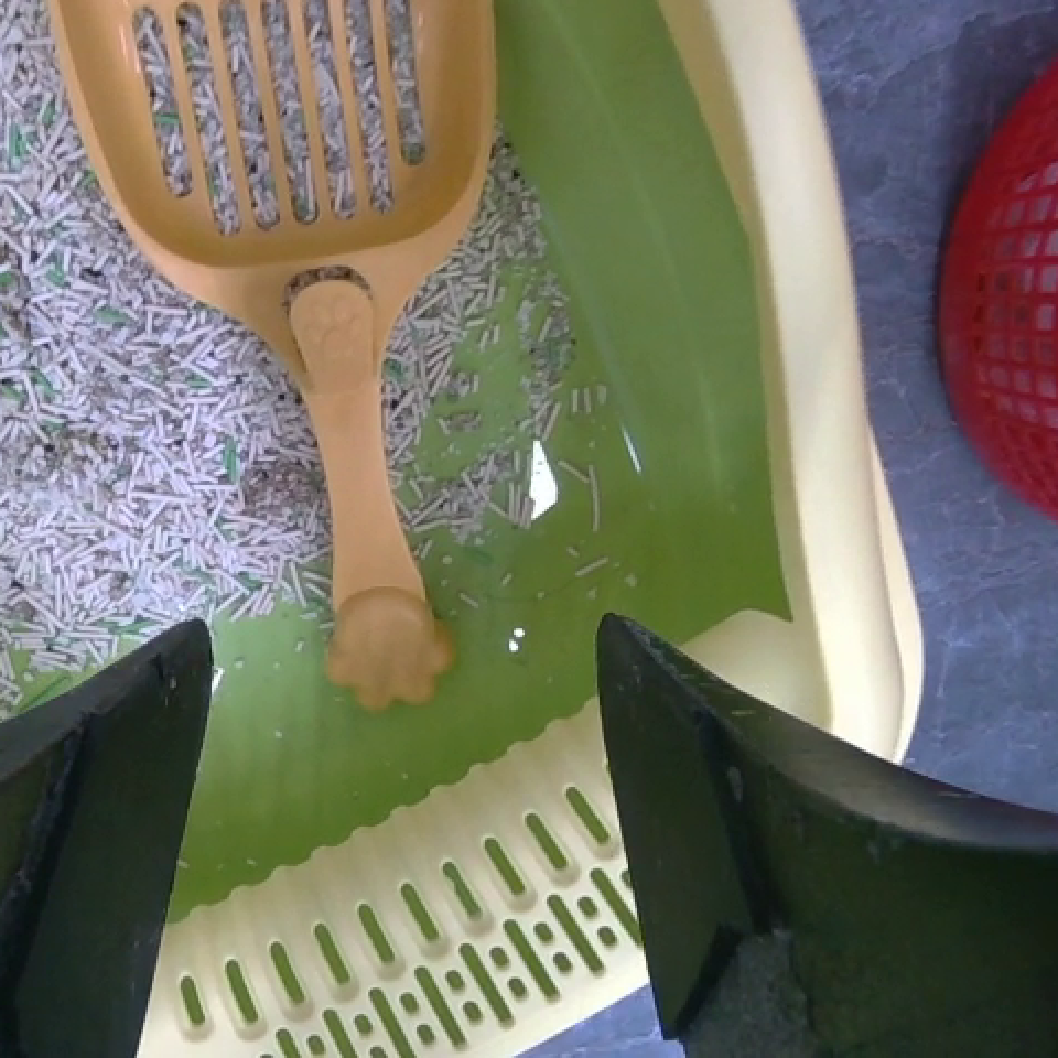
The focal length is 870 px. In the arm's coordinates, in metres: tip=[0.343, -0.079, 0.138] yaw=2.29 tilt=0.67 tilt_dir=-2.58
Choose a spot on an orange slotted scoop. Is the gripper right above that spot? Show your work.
Orange slotted scoop: at (344, 419)
Going straight down, the gripper lands at: (360, 523)
Gap right in the picture ≈ -0.003 m
Gap up in the picture ≈ 0.031 m
Picture right, in the arm's axes = (cos(yaw), sin(yaw)) = (cos(2.29), sin(2.29)) = (-0.659, 0.752)
Picture up, in the arm's axes = (-sin(yaw), cos(yaw)) = (-0.752, -0.659)
Move = gap right × picture right + gap up × picture up = -0.003 × (-0.659, 0.752) + 0.031 × (-0.752, -0.659) = (-0.021, -0.023) m
New position = tip + move = (0.343, -0.079) + (-0.021, -0.023) = (0.322, -0.102) m
Distance to move = √((-0.021)² + (-0.023)²) = 0.031 m
Lined up (within 0.02 m)? 0.031 ≥ 0.02, so no
